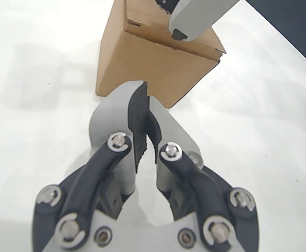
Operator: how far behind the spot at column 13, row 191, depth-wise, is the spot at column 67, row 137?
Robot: About 1.1 in.
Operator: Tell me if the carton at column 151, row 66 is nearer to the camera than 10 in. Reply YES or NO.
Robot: YES.
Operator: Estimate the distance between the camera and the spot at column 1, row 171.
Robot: About 5.0 in.
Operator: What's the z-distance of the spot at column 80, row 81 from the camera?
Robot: About 7.0 in.
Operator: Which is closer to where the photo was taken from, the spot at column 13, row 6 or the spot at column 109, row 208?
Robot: The spot at column 109, row 208.
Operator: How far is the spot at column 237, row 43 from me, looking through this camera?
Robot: About 14.2 in.
